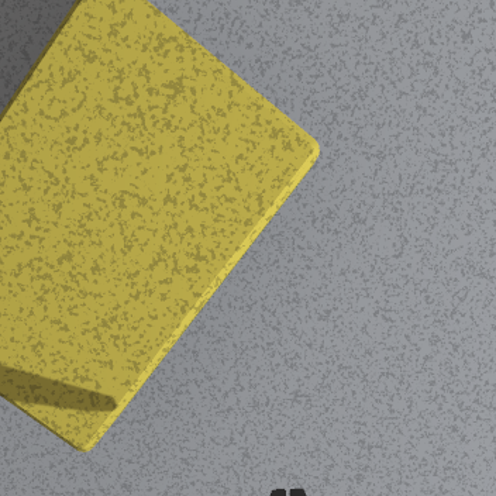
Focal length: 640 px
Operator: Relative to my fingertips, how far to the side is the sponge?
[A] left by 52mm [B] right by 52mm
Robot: A
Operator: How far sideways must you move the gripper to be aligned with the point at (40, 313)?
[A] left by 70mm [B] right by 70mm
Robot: A
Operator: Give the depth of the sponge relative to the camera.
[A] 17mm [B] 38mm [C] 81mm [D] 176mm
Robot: D
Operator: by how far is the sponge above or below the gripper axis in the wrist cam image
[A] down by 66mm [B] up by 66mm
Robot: B
